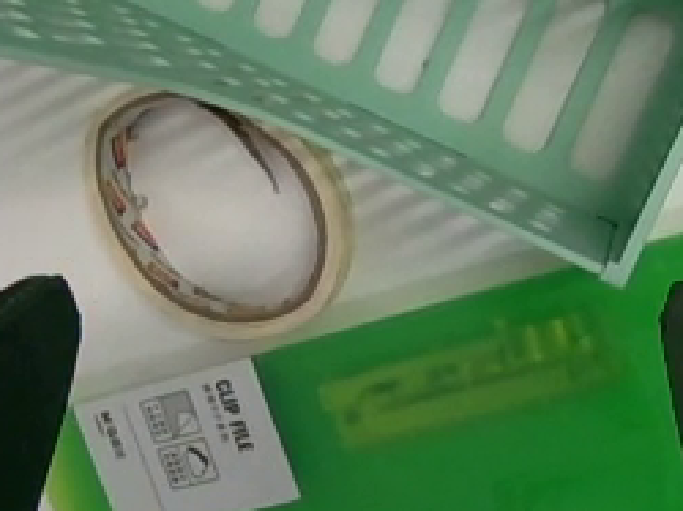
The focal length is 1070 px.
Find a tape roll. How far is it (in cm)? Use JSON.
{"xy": [211, 312], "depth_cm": 37.2}
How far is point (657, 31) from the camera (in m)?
0.339
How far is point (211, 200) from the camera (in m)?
0.378
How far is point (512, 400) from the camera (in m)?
0.352
